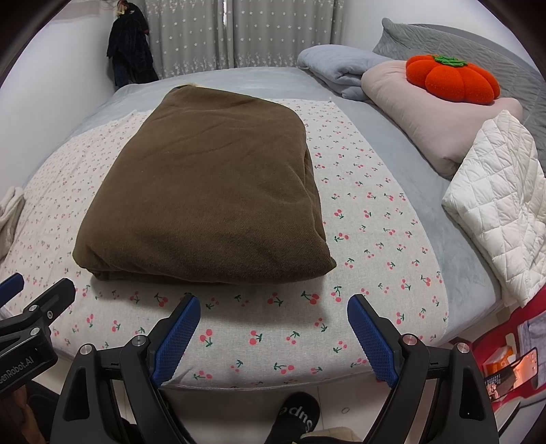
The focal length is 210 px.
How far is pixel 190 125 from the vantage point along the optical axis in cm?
23.4

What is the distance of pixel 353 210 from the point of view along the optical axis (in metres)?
0.30

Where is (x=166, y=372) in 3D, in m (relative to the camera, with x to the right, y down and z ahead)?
(-0.044, 0.054, 0.064)

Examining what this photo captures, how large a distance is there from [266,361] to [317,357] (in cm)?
5.1

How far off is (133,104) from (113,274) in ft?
3.06

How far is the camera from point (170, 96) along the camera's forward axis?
281mm

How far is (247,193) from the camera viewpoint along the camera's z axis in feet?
0.59

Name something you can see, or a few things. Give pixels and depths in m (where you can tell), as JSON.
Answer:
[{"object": "orange pumpkin cushion", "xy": [450, 79]}, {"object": "grey blanket", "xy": [338, 68], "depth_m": 0.640}, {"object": "pink pillow", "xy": [430, 120], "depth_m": 0.391}]

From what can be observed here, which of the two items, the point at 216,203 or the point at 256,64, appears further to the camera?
the point at 256,64

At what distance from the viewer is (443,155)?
0.37 meters

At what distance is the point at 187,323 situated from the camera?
0.310ft

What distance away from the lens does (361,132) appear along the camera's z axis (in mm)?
483

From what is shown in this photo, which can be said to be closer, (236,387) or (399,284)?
(236,387)

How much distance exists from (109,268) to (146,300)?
0.185ft

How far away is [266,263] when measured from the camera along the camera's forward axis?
157mm

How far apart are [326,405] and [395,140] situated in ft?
2.50

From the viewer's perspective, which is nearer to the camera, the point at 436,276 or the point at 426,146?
the point at 436,276

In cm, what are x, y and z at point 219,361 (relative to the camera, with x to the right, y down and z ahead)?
(-5.3, 12.0, 17.5)
